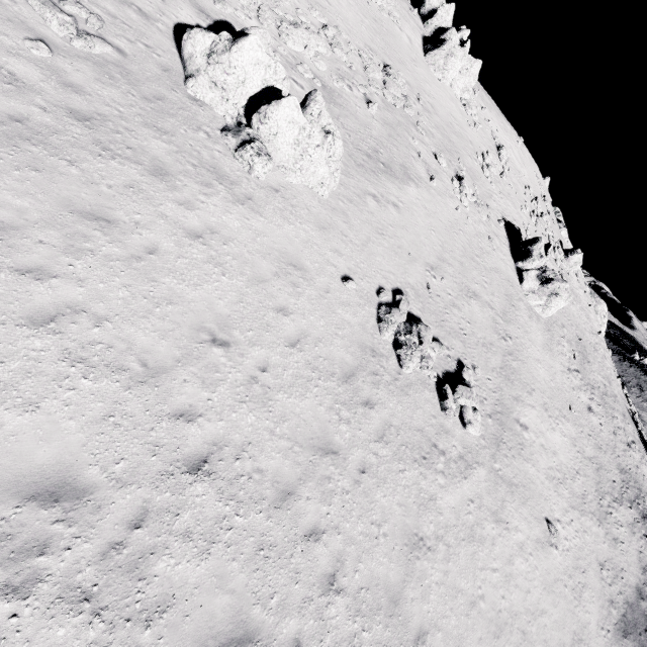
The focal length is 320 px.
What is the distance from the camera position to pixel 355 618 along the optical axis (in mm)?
7523

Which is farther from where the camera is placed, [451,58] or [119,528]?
[451,58]

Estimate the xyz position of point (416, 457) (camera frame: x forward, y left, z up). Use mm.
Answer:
(11070, -3165, -4584)

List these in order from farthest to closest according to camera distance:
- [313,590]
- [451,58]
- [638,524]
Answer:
[451,58]
[638,524]
[313,590]

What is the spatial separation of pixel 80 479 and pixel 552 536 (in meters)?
18.3

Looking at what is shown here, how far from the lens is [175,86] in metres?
11.2

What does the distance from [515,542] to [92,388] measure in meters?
15.4

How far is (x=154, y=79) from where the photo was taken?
424 inches

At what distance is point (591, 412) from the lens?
2527cm

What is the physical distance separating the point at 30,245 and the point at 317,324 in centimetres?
736

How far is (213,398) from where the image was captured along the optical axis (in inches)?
302

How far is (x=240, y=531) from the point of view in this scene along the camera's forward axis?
22.3 feet

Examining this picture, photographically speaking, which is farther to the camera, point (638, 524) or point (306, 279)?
point (638, 524)

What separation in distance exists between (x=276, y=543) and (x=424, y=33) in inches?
1668

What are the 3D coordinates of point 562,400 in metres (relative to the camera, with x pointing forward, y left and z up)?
(22.53, -16.65, -5.39)

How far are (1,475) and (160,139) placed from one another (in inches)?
369

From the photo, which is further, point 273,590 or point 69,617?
point 273,590

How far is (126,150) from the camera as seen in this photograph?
906 centimetres

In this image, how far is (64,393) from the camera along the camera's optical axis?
19.7 ft

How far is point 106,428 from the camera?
20.3 ft

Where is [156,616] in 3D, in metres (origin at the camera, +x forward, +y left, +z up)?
(5.46, 2.83, -4.94)

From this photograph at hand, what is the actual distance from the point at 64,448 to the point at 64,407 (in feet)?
2.36

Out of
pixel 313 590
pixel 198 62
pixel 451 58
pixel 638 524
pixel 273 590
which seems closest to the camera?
pixel 273 590
